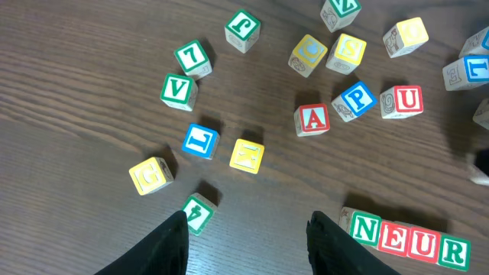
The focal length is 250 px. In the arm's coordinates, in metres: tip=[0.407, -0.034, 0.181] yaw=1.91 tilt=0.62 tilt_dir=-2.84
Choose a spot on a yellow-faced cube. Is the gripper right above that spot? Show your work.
Yellow-faced cube: at (151, 176)
Spot straight below the gripper: (240, 194)
Error right in the picture: about -0.092 m
Error up in the picture: about 0.019 m
Picture right, in the arm's axes = (cos(yaw), sin(yaw)) = (cos(1.91), sin(1.91)) = (-0.333, 0.943)
Picture up, in the arm's axes = (-sin(yaw), cos(yaw)) = (-0.943, -0.333)
Move = error right * picture right + error up * picture up = -0.092 * (-0.333, 0.943) + 0.019 * (-0.943, -0.333) = (0.013, -0.093) m
Goal = tip + move = (0.407, -0.034) + (0.013, -0.093) = (0.420, -0.127) m
Length of the move = sqrt(0.013^2 + (-0.093)^2) = 0.094 m
Lined up (within 0.02 m)? 0.094 >= 0.02, so no
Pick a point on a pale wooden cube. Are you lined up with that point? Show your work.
Pale wooden cube: at (401, 99)
Spot straight below the gripper: (240, 194)
Error right in the picture: about 0.171 m
Error up in the picture: about 0.104 m
Picture right, in the arm's axes = (cos(yaw), sin(yaw)) = (cos(1.91), sin(1.91)) = (-0.333, 0.943)
Picture up, in the arm's axes = (-sin(yaw), cos(yaw)) = (-0.943, -0.333)
Move = error right * picture right + error up * picture up = 0.171 * (-0.333, 0.943) + 0.104 * (-0.943, -0.333) = (-0.155, 0.127) m
Goal = tip + move = (0.407, -0.034) + (-0.155, 0.127) = (0.252, 0.093) m
Length of the move = sqrt((-0.155)^2 + 0.127^2) = 0.200 m
Lined up (within 0.02 m)? 0.200 >= 0.02, so no
